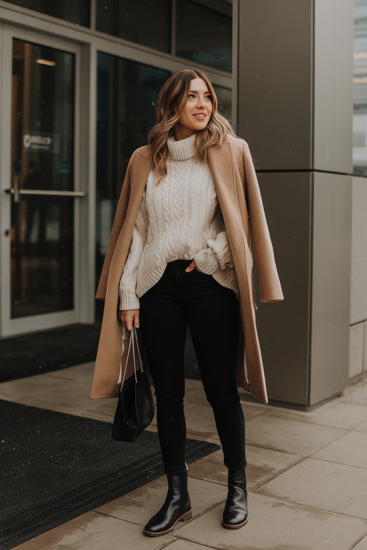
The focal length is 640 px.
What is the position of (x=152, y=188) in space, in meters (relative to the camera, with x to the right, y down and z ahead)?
(-0.12, -0.35, 2.57)

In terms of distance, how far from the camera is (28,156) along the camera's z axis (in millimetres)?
5602

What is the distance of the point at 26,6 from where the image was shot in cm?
460

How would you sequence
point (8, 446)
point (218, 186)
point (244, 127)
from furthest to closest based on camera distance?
1. point (244, 127)
2. point (8, 446)
3. point (218, 186)

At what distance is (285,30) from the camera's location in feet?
13.4

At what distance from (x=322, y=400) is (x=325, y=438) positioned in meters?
0.66

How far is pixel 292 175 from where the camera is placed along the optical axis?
4.11 metres

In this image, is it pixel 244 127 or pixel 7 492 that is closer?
pixel 7 492

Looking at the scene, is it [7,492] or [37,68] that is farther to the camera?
[37,68]

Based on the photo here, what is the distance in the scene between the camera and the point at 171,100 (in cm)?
254

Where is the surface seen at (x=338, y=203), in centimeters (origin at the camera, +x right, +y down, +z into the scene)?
(106, -49, 438)

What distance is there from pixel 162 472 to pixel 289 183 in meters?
1.98

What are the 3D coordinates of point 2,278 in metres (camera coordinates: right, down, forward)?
(-1.46, 0.03, 5.16)

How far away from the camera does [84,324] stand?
5.50 meters

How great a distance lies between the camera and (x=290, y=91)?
4090 millimetres

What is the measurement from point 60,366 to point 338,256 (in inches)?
95.1

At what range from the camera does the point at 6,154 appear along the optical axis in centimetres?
533

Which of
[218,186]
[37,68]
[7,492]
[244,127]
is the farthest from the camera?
[37,68]

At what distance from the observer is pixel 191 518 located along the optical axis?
2.74 m

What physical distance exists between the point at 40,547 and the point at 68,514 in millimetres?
285

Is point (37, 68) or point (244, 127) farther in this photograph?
point (37, 68)

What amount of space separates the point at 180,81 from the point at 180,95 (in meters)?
0.06

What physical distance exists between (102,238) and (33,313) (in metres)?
0.92
